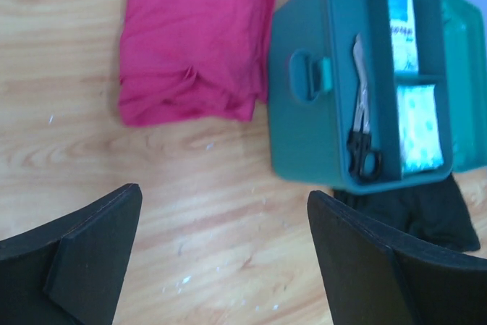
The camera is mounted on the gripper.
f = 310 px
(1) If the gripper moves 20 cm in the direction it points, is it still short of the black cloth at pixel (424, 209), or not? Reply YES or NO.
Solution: NO
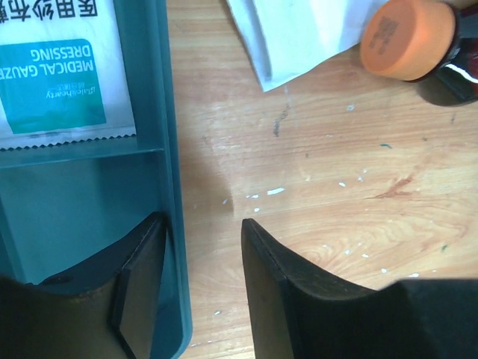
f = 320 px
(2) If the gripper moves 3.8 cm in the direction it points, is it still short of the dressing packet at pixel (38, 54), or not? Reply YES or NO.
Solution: NO
